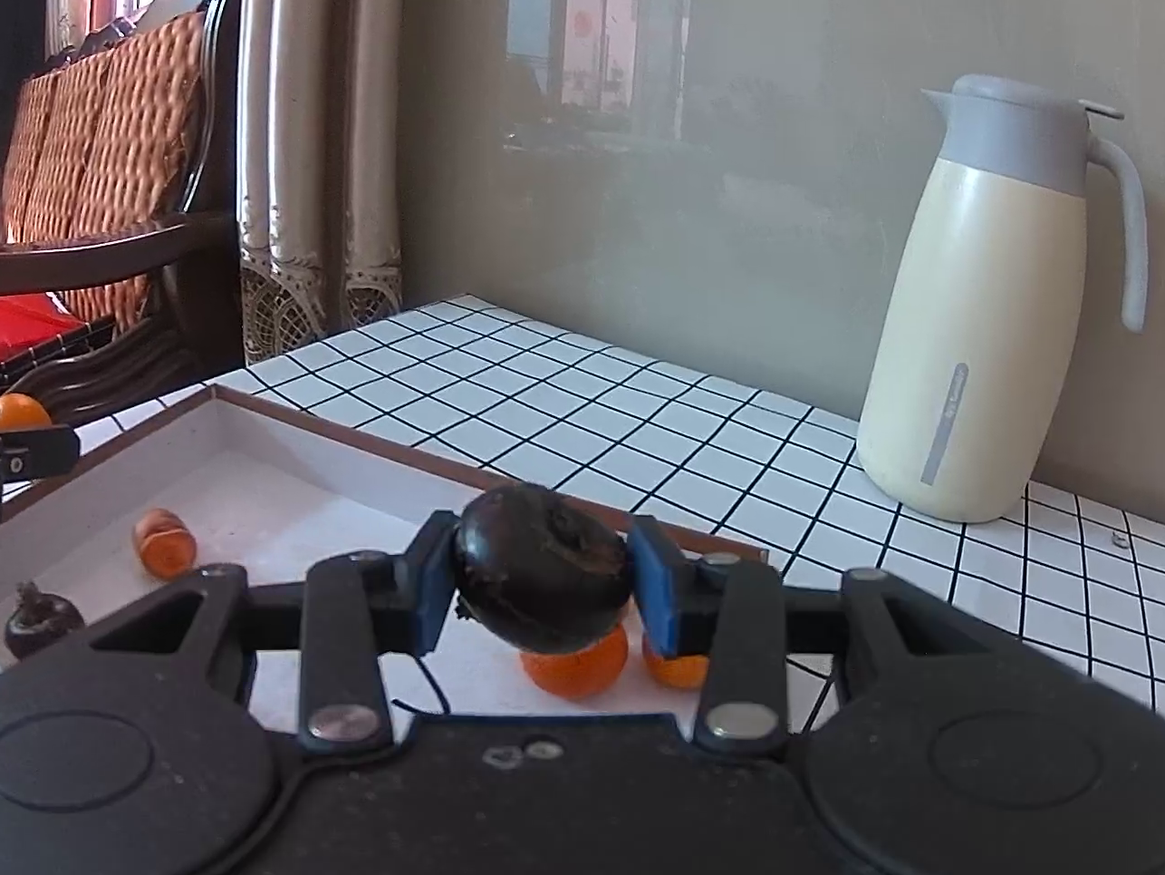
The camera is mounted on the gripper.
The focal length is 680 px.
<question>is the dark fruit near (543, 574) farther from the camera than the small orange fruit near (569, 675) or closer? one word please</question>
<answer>closer</answer>
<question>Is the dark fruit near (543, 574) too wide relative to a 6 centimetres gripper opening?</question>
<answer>no</answer>
